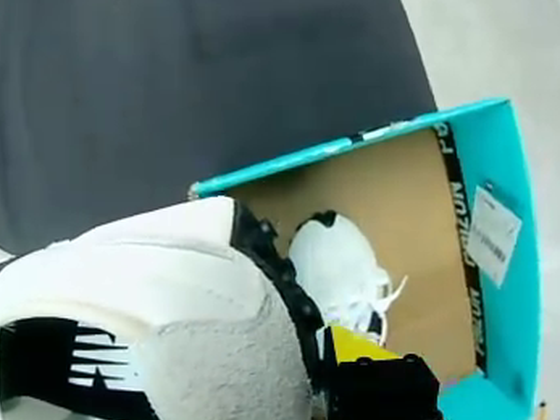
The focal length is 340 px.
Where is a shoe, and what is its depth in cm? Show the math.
Location: (339, 273)
Edges: (299, 230), (386, 323)
Size in pixels = √((386 − 299)² + (323 − 230)²) = 127 px
Real size ≈ 13.2 cm
Distance from the camera = focal length × real size ÷ size in pixels = 340 × 13.2 ÷ 127 = 35.3 cm
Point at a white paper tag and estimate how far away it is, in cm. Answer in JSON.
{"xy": [493, 225], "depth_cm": 34.1}
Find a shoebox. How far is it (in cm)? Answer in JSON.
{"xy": [436, 189], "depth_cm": 41.5}
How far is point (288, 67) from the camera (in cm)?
38.5
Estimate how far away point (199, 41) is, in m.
0.37
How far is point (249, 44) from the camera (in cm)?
37.6
